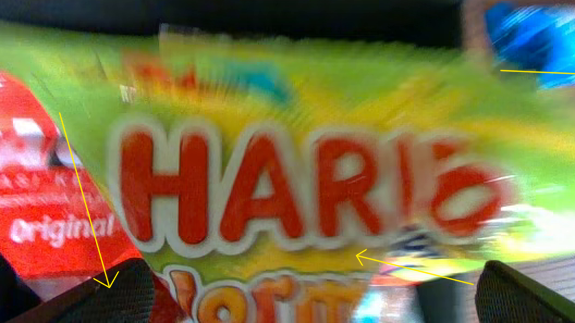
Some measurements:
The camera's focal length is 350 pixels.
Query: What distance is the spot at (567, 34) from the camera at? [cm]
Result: 17.4 centimetres
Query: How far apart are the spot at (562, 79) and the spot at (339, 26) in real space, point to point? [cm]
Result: 14.0 centimetres
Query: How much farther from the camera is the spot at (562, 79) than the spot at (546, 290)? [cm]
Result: 11.7 centimetres
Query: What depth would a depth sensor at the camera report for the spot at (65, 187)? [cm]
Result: 12.0 centimetres
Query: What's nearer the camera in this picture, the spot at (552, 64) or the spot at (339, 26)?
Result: the spot at (339, 26)
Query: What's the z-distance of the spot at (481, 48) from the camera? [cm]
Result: 21.0 centimetres
